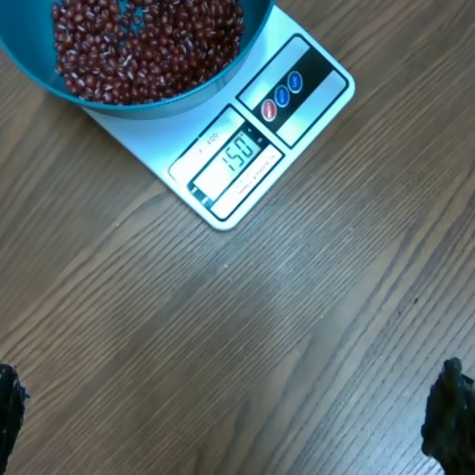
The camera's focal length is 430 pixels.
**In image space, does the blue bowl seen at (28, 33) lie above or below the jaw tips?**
Above.

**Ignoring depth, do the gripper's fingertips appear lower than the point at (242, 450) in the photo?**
No.

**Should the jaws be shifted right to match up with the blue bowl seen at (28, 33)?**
No.

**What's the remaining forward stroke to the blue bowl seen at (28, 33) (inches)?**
9

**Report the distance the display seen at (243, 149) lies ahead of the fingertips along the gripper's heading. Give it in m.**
0.24

